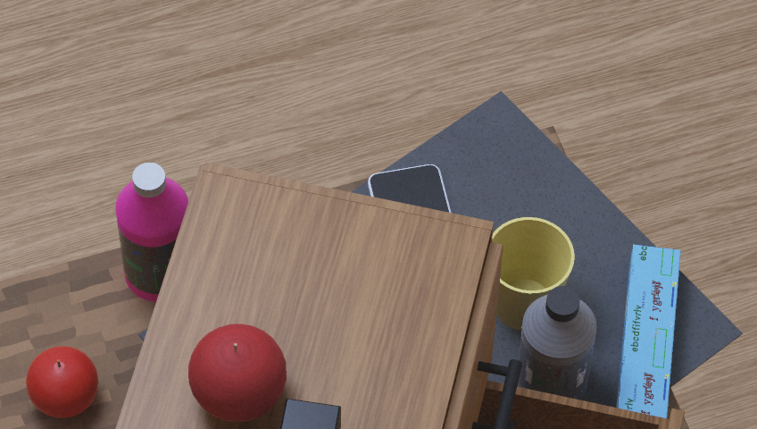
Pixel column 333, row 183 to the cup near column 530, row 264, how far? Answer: Around 1.01 m
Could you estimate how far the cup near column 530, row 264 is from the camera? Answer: Around 2.53 m
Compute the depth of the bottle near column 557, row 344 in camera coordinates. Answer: Around 2.39 m
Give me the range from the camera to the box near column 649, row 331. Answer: Around 2.49 m
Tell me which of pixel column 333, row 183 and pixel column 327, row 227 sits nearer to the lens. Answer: Pixel column 327, row 227
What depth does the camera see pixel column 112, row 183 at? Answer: Around 3.52 m
